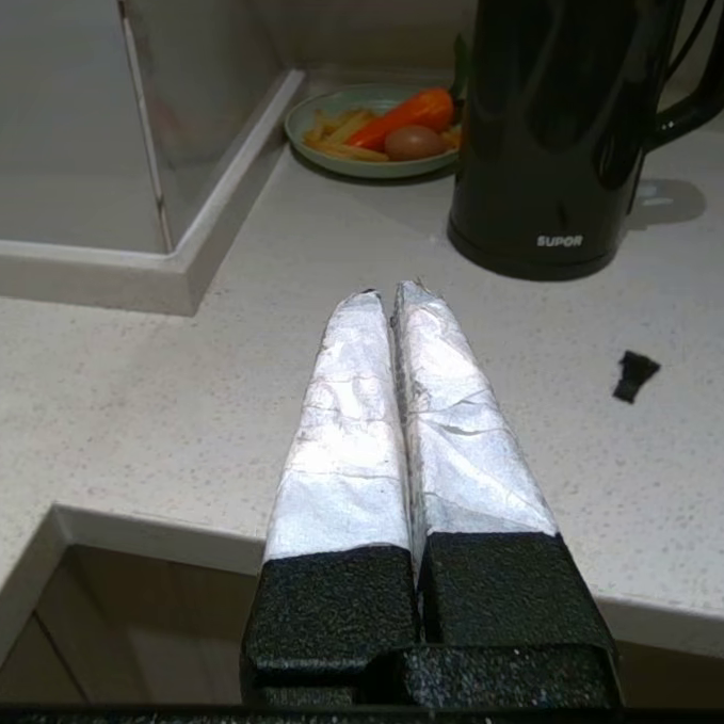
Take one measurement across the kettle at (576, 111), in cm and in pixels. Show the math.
Physical size ~ 18.3 cm
Endpoints: (462, 103), (706, 122)
Apparent size = sqrt((706 - 462)**2 + (122 - 103)**2) = 245 px
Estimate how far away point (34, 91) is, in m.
0.426
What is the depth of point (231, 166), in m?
0.600
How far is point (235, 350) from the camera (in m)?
0.483
